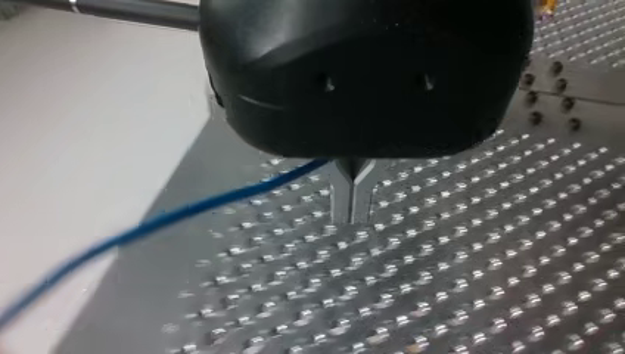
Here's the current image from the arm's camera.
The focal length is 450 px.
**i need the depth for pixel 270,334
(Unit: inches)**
about 8.9 in

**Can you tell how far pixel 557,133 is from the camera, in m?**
about 0.357 m

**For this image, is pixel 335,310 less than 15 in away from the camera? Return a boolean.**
true

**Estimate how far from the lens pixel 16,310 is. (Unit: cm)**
about 23.3 cm

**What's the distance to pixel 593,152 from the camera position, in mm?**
about 343 mm

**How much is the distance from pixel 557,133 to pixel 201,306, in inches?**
about 11.8 in

